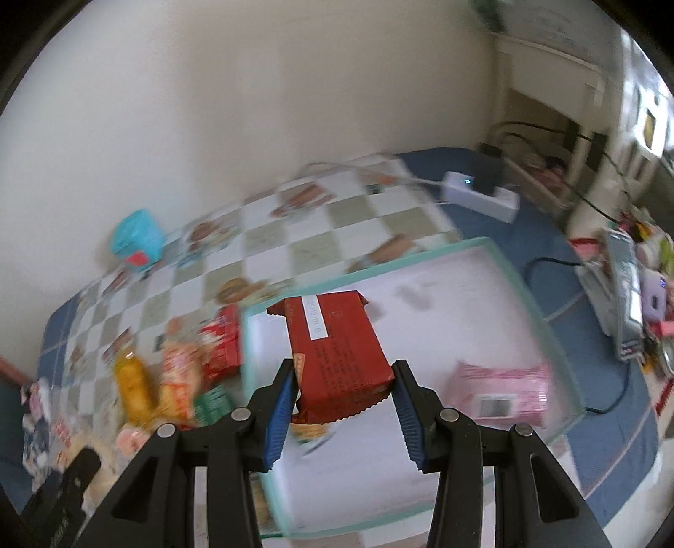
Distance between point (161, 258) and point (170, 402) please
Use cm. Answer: 29.8 cm
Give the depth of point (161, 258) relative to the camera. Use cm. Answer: 38.9 cm
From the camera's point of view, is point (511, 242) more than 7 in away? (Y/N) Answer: Y
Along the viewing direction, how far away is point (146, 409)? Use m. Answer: 0.215 m
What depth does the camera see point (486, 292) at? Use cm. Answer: 25.8 cm
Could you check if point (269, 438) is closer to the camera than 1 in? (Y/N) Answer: N
